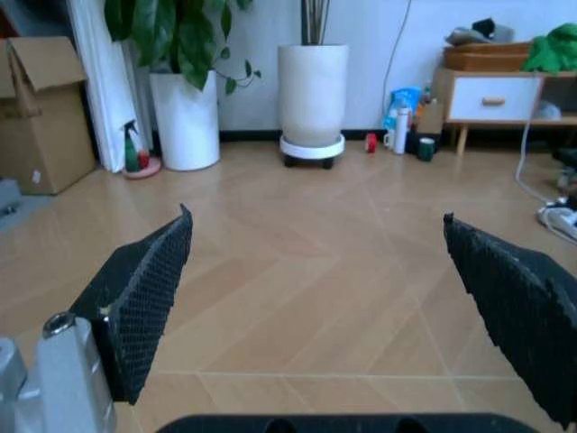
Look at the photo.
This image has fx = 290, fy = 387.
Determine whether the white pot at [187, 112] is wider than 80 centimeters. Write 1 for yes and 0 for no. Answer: 0
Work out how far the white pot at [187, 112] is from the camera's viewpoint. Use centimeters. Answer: 160.8 centimeters
